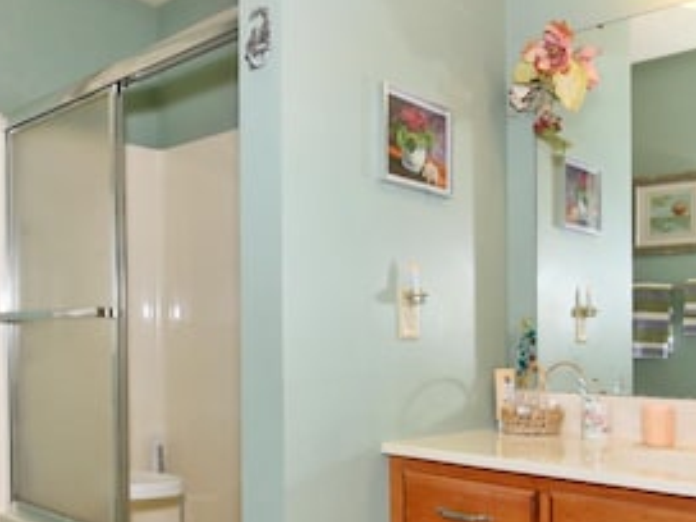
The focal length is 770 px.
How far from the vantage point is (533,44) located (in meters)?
2.23

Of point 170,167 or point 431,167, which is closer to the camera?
point 431,167

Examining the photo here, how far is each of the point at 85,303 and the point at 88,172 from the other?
1.47 ft

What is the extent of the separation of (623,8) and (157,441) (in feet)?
7.28

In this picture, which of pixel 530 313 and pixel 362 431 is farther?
pixel 530 313

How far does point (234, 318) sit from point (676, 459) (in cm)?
163

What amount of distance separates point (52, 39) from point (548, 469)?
2617 mm

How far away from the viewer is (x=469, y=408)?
2.12m

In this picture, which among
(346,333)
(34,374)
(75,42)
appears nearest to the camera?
(346,333)

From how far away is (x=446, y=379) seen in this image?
79.8 inches

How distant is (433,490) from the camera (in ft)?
5.62

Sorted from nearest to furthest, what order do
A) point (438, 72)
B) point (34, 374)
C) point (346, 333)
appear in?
point (346, 333), point (438, 72), point (34, 374)

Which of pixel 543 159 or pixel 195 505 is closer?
pixel 543 159

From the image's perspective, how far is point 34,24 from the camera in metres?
3.07

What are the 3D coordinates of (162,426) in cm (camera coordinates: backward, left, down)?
(-307, 78, 69)

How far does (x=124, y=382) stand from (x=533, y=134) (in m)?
1.44

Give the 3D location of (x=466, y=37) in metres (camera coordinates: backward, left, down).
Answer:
(-2.22, -0.31, -0.59)

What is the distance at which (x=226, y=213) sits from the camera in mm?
2993

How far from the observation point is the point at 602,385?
6.94 feet

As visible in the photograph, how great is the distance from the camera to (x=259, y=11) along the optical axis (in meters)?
1.71

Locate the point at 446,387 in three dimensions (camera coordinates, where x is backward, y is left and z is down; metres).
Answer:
(-2.03, -0.25, 0.34)

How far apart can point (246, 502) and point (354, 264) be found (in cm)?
59

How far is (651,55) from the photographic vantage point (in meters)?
2.14
